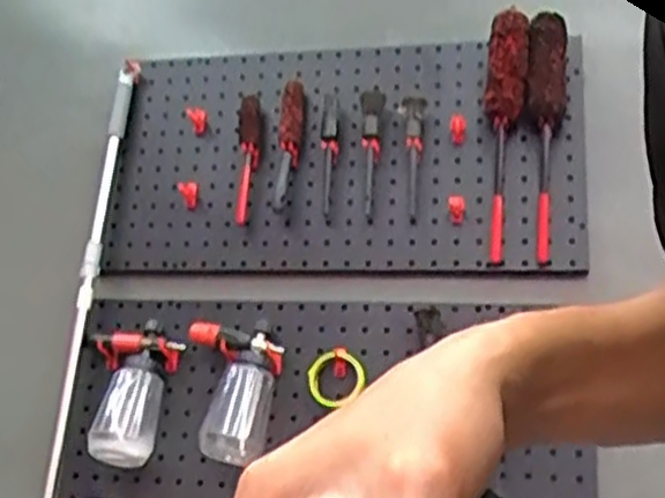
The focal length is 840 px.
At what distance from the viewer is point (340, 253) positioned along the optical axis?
142.7 cm

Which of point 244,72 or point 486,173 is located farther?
point 244,72

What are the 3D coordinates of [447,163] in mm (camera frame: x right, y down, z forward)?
(195, -145, 1425)

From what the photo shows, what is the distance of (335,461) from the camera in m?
0.287

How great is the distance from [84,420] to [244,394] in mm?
309

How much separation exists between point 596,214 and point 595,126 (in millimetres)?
153

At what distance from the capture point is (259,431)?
133.7cm

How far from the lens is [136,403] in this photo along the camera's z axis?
53.56 inches

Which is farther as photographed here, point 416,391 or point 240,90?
point 240,90

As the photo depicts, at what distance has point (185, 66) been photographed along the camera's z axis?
5.164ft

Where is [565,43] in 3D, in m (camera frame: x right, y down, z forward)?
(0.392, -0.346, 1.416)

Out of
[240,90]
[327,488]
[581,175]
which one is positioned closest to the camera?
[327,488]

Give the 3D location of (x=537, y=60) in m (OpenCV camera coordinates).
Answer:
(0.340, -0.312, 1.395)

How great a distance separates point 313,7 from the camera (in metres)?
1.585

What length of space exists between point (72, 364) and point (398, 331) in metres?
0.553

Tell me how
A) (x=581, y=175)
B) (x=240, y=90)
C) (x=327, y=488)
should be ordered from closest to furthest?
(x=327, y=488) → (x=581, y=175) → (x=240, y=90)

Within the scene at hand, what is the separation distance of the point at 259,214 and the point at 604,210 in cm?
57.7

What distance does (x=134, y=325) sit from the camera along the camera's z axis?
4.718ft

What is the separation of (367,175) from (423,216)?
0.400ft

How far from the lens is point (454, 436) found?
0.277 meters

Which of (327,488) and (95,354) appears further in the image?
(95,354)

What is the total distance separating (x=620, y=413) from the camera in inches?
14.19

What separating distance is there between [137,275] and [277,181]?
29.9 cm
